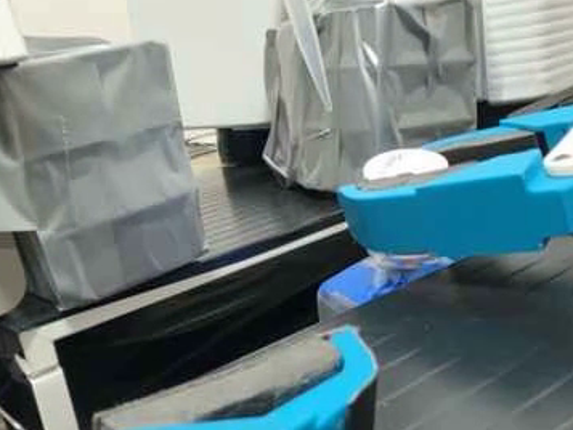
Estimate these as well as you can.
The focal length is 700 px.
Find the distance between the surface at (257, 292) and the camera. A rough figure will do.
41 centimeters.
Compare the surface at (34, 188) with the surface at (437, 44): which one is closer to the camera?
The surface at (34, 188).
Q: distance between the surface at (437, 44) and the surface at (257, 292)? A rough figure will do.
19 centimeters.
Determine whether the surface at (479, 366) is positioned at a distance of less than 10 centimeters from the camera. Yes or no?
No.
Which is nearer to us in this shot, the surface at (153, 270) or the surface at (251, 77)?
The surface at (153, 270).
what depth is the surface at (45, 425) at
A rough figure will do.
32 centimeters.
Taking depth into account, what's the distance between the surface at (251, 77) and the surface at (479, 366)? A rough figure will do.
42 centimeters.
